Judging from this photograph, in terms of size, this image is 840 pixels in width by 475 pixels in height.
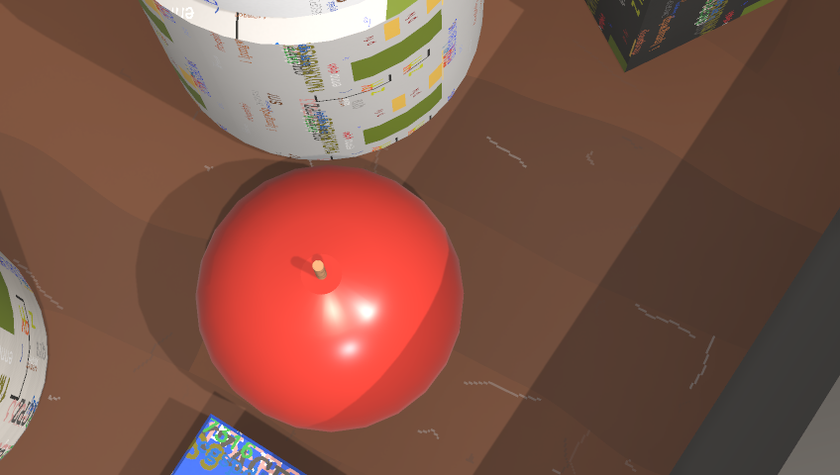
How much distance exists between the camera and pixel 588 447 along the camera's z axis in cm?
41.3

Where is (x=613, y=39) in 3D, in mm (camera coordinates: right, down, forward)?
(52, -54, 428)

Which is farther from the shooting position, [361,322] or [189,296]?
[189,296]

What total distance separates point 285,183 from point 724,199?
0.408ft

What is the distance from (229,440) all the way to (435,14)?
117 millimetres

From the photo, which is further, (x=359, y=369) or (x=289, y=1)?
(x=359, y=369)

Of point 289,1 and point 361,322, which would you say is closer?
point 289,1

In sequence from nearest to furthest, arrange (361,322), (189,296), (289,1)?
(289,1) → (361,322) → (189,296)

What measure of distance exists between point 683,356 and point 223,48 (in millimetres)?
153

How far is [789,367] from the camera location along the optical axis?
0.311 m

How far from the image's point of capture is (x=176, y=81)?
436 mm

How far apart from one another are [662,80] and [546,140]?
0.036 m

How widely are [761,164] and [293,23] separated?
156 mm

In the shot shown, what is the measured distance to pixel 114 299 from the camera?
1.388ft

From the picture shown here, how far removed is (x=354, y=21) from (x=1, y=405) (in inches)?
5.26

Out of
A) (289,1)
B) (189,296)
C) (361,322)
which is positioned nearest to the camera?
(289,1)

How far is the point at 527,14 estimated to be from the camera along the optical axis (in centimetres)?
43.8

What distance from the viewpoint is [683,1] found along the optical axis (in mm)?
394

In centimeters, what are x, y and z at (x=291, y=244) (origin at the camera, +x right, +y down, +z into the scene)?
(-3.0, 0.2, 36.4)

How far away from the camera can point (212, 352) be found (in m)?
0.379

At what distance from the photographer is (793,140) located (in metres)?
0.430

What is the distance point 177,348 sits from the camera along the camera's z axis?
0.420 metres

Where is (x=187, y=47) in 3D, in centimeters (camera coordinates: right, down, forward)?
(-5.3, -4.3, 35.8)
